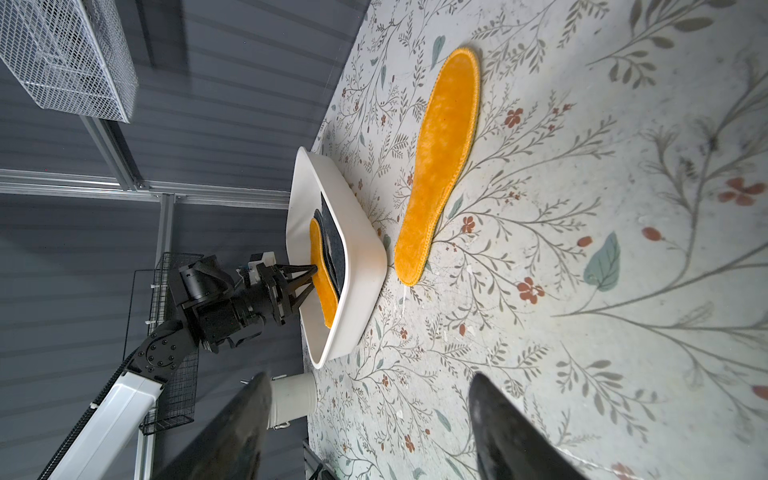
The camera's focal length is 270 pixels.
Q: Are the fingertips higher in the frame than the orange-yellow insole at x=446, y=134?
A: No.
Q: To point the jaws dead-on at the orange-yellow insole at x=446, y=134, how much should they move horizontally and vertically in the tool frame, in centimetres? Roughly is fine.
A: The sideways and vertical offset from the gripper's axis to the orange-yellow insole at x=446, y=134 is 7 cm to the right and 5 cm up.
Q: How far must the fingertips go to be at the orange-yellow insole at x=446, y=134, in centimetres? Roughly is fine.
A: The orange-yellow insole at x=446, y=134 is located 24 cm from the end effector's fingertips.
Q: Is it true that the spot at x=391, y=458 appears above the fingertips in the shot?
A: No.
